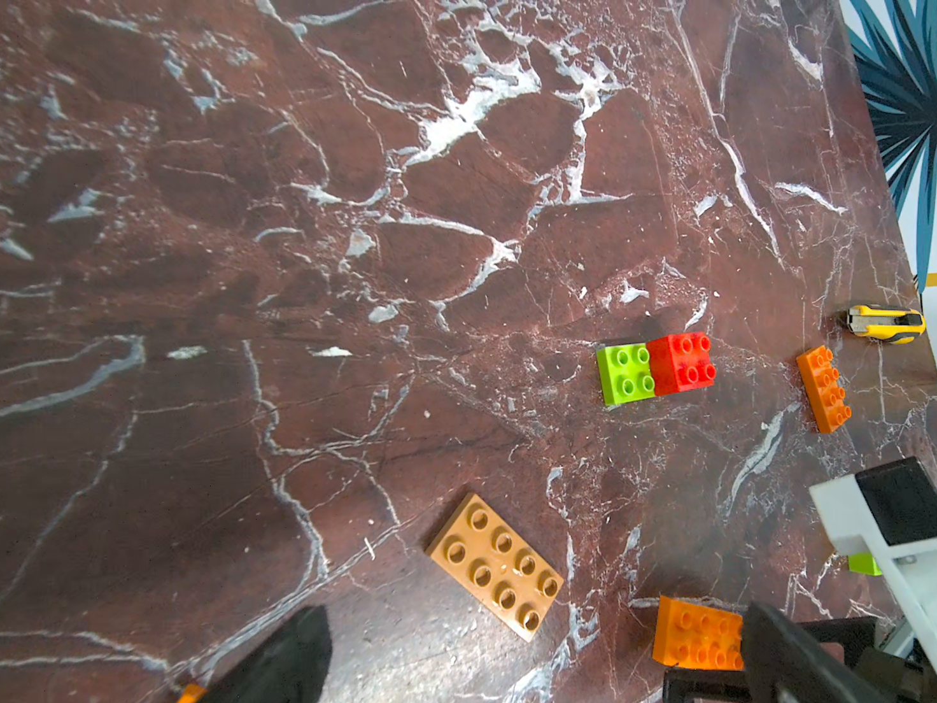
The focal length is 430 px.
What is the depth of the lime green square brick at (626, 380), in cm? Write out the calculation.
True size ≈ 3.1 cm
Endpoints: (620, 346), (631, 401)
Apparent size = sqrt((631 - 620)^2 + (401 - 346)^2) = 56 px
Depth = focal length * true size / apparent size = 430 * 3.1 / 56 = 23.8 cm
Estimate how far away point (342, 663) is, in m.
0.170
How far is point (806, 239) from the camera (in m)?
0.401
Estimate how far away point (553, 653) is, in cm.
21.5
